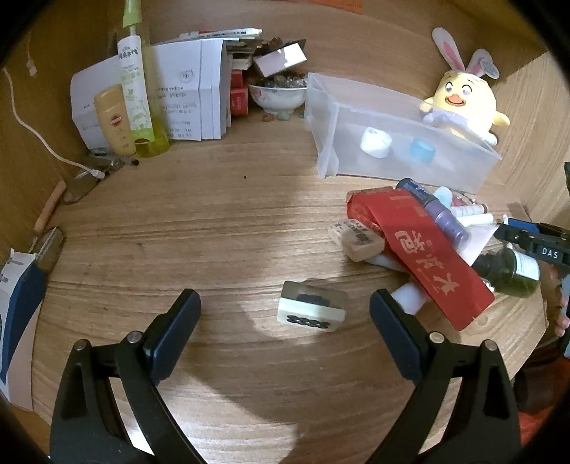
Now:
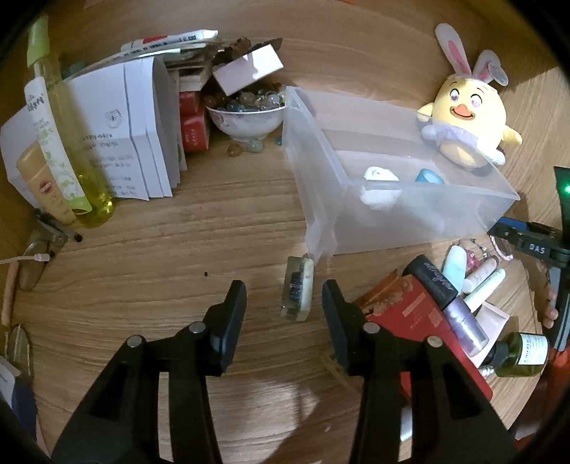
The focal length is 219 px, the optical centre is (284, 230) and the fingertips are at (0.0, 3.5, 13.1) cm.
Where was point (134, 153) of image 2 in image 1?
[198, 102]
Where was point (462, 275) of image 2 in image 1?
[448, 202]
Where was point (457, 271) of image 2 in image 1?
[442, 199]
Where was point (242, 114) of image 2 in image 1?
[275, 90]
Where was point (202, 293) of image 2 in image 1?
[241, 186]
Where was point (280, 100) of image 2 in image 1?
[304, 83]
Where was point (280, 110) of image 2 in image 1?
[304, 89]
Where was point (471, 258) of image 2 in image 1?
[458, 198]
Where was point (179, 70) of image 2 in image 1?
[233, 53]
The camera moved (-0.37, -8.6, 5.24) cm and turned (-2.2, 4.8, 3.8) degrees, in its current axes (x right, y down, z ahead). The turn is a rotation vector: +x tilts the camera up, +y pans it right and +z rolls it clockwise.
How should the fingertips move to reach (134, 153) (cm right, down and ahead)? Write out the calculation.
Same point in image 1: (198, 102)
Lens distortion: too large to triangulate
Estimated depth ~ 14.2 cm
Right of the camera ~ -12.4 cm
Down from the camera ~ -6.4 cm
Offset = (right, down, depth) - fingertips = (-12.4, -6.4, 14.2) - (0.0, 3.5, 13.1) = (-12.4, -9.9, 1.1) cm
Would the fingertips close on that exact spot? no
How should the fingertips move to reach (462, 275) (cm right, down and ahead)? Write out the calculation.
Same point in image 1: (448, 202)
Lens distortion: too large to triangulate
Estimated depth ~ 14.4 cm
Right of the camera ~ 15.9 cm
Down from the camera ~ 4.0 cm
Offset = (right, down, depth) - fingertips = (15.9, 4.0, 14.4) - (0.0, 3.5, 13.1) = (15.9, 0.5, 1.3) cm
Would the fingertips close on that exact spot? no
